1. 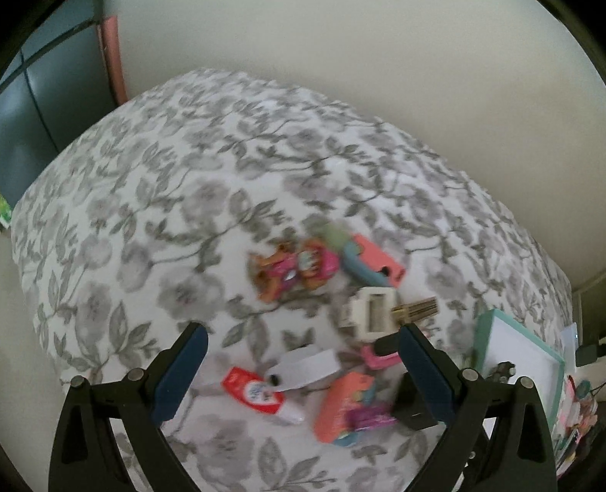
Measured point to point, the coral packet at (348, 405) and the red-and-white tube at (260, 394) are 0.07 m apart.
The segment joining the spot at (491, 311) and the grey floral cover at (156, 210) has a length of 0.44 m.
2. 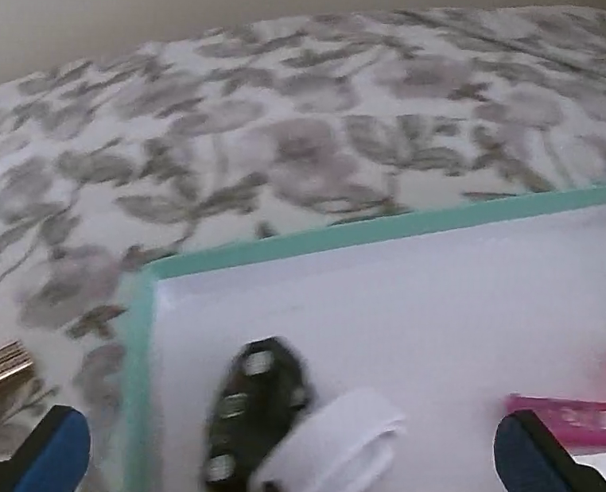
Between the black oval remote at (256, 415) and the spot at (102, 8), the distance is 0.45 m.
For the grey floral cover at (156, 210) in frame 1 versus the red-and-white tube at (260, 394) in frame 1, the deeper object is the grey floral cover.
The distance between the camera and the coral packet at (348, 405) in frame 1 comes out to 0.16 m.
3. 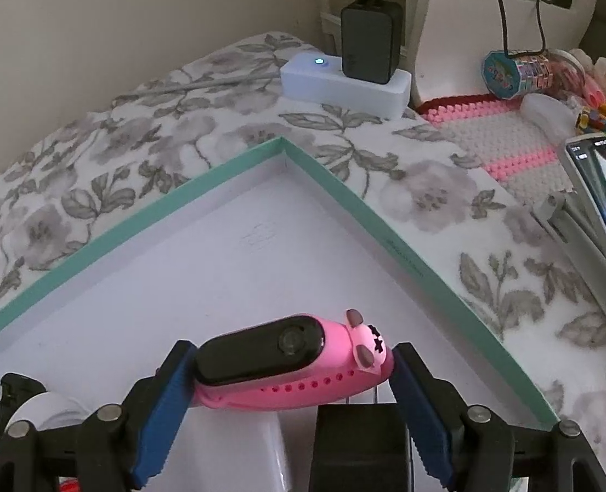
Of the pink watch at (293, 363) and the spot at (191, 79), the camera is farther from the spot at (191, 79).
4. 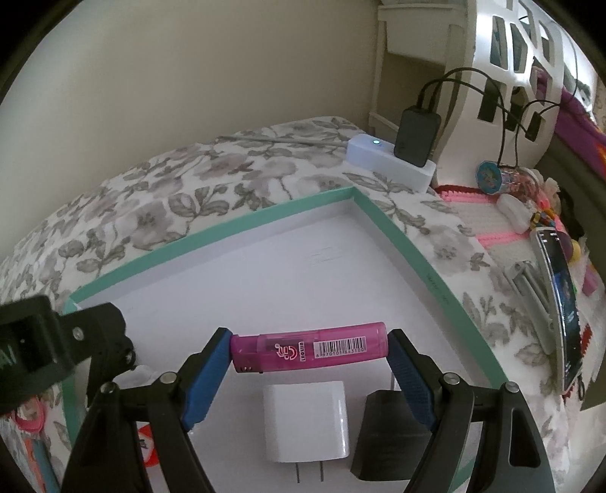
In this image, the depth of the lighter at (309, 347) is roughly 0.11 m.
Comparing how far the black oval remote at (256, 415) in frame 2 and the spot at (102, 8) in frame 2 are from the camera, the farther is the spot at (102, 8) in frame 2.
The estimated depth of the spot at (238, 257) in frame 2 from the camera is 0.23 m.
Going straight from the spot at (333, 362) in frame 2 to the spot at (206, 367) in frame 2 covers 0.06 m.
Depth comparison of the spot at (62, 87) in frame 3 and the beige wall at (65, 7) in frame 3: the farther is the spot at (62, 87) in frame 3.
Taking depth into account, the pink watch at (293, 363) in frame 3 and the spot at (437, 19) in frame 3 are 0.30 m apart.
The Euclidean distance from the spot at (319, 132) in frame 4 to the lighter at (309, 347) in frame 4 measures 0.36 m.
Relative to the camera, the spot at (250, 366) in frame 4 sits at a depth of 0.11 m.
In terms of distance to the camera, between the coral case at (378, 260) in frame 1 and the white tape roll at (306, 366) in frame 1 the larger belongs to the coral case.
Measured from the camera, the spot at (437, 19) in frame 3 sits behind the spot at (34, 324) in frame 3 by 0.05 m.
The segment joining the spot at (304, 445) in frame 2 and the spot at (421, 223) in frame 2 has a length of 0.12 m.
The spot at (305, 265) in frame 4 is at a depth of 0.18 m.
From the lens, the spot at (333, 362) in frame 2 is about 0.22 m away.
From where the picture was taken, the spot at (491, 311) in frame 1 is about 0.22 m away.
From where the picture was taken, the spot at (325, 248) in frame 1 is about 0.22 m away.
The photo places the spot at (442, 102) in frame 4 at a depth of 0.25 m.
